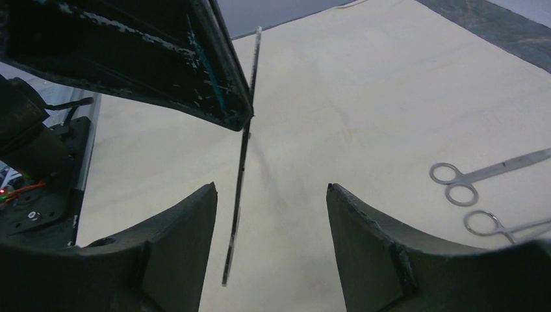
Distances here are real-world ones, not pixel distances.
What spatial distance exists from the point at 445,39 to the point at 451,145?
225 mm

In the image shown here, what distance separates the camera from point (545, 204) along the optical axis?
10.00 inches

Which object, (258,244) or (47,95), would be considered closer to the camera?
(258,244)

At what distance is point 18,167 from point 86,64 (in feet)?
1.194

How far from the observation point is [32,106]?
324 millimetres

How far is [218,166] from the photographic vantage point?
346mm

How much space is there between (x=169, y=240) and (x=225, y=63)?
0.063 meters

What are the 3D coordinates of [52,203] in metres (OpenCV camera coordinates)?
(-0.272, 0.058, 0.342)

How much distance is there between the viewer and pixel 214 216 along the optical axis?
0.470 ft

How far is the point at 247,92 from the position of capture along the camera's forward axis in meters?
0.117

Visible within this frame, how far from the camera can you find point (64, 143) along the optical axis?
38.4 centimetres

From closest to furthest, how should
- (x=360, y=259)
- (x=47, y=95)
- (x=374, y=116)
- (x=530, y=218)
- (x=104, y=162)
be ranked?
1. (x=360, y=259)
2. (x=530, y=218)
3. (x=374, y=116)
4. (x=104, y=162)
5. (x=47, y=95)

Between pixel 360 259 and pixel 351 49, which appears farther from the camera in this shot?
pixel 351 49

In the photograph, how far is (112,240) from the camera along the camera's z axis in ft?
0.249

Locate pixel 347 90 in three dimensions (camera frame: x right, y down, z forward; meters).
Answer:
(0.104, -0.095, 0.397)

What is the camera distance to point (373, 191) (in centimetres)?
29.0

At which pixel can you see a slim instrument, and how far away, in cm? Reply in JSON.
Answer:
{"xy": [243, 162], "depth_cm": 34.0}

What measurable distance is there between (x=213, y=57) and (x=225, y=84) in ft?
0.037
